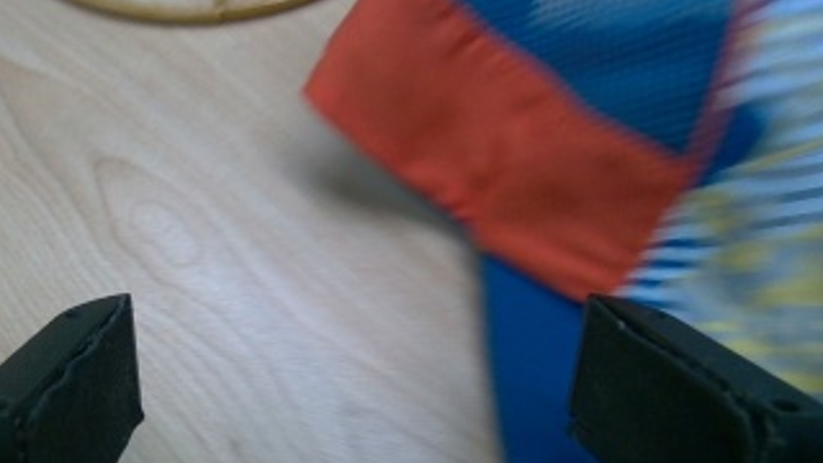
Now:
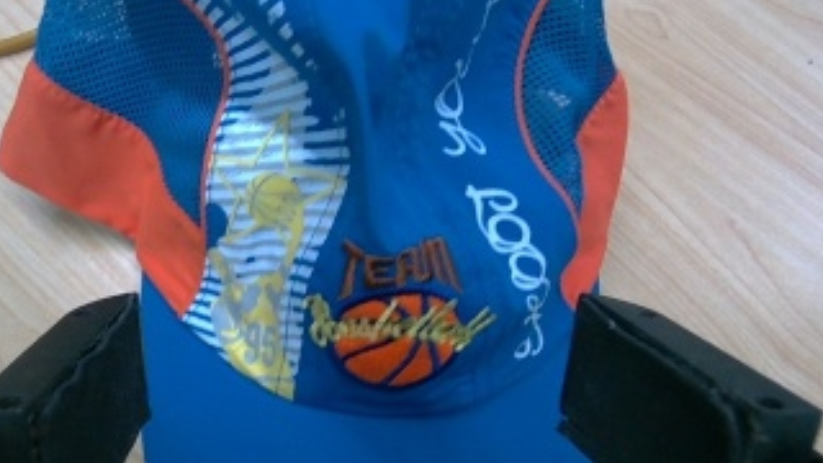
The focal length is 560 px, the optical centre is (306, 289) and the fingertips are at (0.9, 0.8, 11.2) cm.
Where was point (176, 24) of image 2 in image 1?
out of view
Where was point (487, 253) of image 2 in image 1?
out of view
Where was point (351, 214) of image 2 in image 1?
out of view
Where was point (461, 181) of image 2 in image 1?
out of view
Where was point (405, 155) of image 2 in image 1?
out of view
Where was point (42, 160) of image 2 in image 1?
[377, 90]
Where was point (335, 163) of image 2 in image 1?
out of view
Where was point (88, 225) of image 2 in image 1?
[388, 202]
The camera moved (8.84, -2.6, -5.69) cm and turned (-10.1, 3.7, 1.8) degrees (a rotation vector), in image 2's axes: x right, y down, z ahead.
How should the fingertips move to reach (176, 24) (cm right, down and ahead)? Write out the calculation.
Match in image 1: out of view, so can't triangulate
Depth by eye ≈ 14.1 cm
Right of the camera = (x - centre x) · depth / focal length = (176 - 306) · 14.1 / 560 = -3.3 cm
Down from the camera = (y - centre y) · depth / focal length = (24 - 289) · 14.1 / 560 = -6.7 cm
Offset = (right, down, depth) - fingertips = (-3.3, -6.7, 14.1) - (0.9, 0.8, 11.2) = (-4.2, -7.5, 2.9) cm
Between the fingers? no
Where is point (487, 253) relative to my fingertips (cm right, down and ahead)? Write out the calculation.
Match in image 1: out of view, so can't triangulate
Depth by eye ≈ 14.2 cm
Right of the camera = (x - centre x) · depth / focal length = (487 - 306) · 14.2 / 560 = 4.6 cm
Down from the camera = (y - centre y) · depth / focal length = (253 - 289) · 14.2 / 560 = -0.9 cm
Offset = (right, down, depth) - fingertips = (4.6, -0.9, 14.2) - (0.9, 0.8, 11.2) = (3.7, -1.7, 3.0) cm
Between the fingers? no
